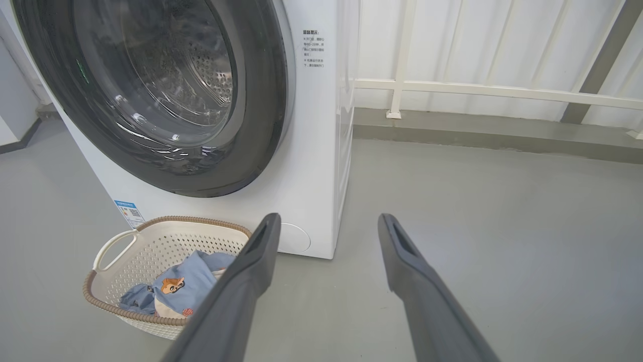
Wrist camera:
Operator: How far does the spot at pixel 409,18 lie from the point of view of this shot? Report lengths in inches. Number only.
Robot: 35.5
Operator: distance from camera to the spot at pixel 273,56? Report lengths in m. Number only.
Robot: 0.297
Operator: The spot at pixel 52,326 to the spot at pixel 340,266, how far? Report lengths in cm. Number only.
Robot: 61.6
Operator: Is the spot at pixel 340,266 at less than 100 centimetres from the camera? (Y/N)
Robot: Y
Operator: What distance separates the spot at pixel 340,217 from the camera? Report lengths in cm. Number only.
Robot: 63.8
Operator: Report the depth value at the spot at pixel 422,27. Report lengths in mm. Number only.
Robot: 989
